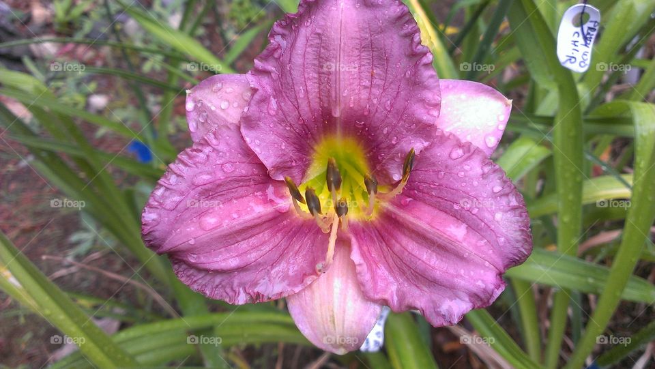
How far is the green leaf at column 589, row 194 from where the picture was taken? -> The green leaf at column 589, row 194 sits about 0.267 metres away.
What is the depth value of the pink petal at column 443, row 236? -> I'd say 0.197 metres.
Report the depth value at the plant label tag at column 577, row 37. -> Approximately 0.223 metres.
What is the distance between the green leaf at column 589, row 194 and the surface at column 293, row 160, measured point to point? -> Somewhere around 0.144 metres.
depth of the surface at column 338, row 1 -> Approximately 0.189 metres.
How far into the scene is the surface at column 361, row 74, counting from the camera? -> I'd say 0.195 metres.
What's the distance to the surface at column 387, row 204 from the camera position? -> I'd say 0.212 metres.
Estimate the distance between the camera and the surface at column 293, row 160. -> Roughly 0.210 metres.
